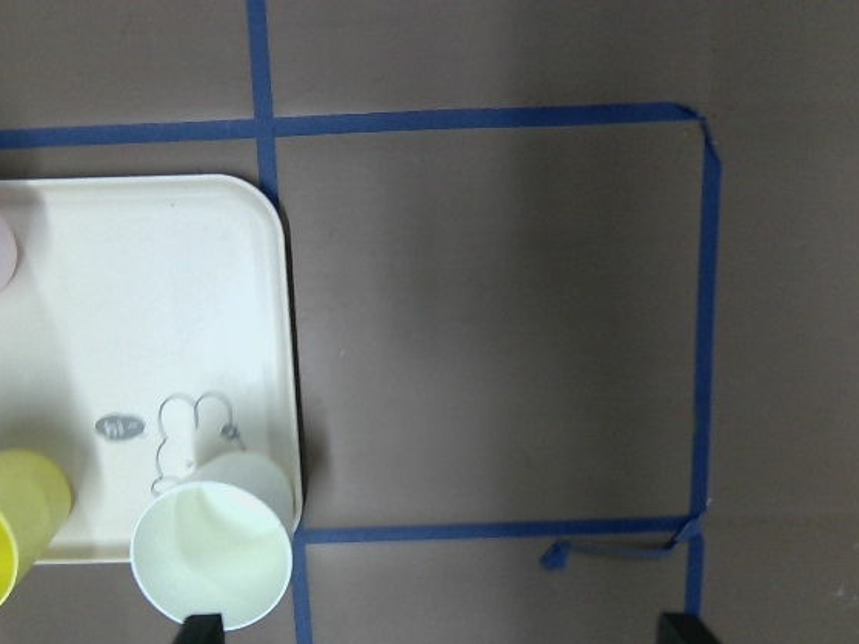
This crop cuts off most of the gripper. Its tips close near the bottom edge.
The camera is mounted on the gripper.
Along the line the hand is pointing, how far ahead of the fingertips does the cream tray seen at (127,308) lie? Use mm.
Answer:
~246 millimeters
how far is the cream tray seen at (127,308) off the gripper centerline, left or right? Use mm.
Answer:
left by 162 millimeters
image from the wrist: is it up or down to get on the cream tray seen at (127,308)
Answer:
up
